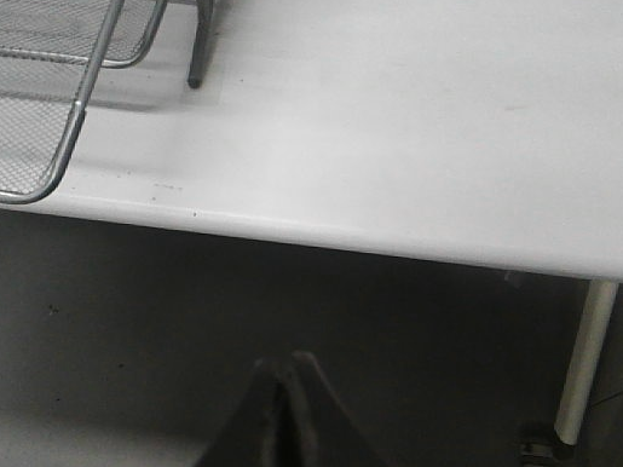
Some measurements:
The surface at (271, 140) and the surface at (201, 292): which one is nearer to the camera?
=> The surface at (271, 140)
depth from camera for the surface at (206, 41)
Give it in m.
=> Approximately 0.475 metres
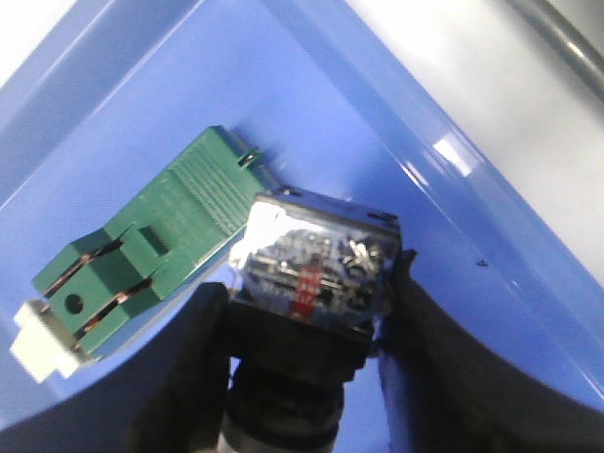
The surface at (355, 131) and the surface at (342, 339): which one is nearer to the camera?
=> The surface at (342, 339)
depth from camera for the surface at (439, 110)
Give it in m.
=> Approximately 0.182 metres
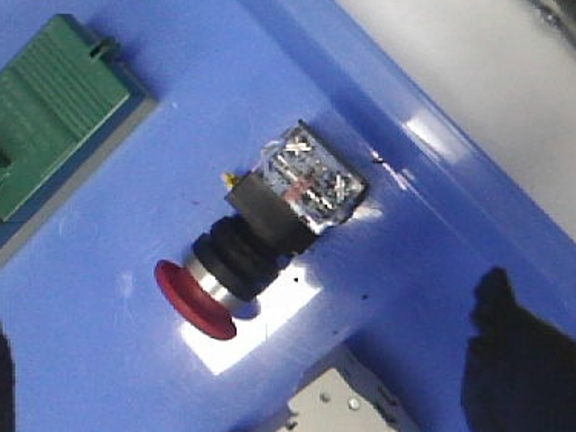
depth from camera for the surface at (456, 217)
Give it in m.
=> Approximately 0.263 metres
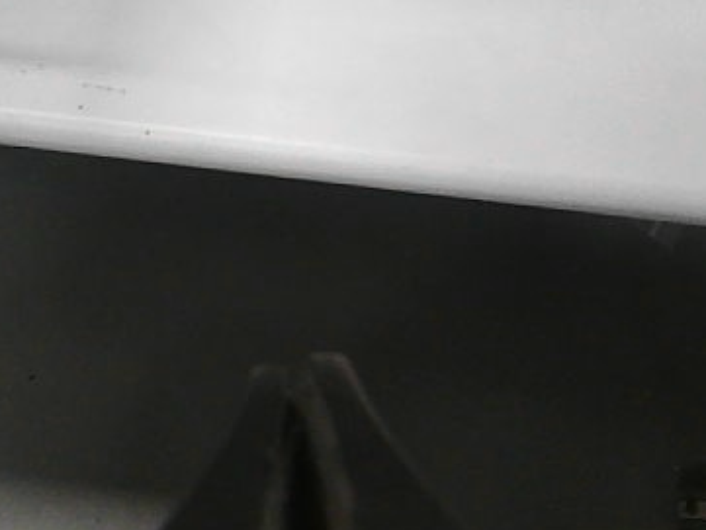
depth from camera for the surface at (603, 36)
Give it in m.
=> Approximately 0.434 metres
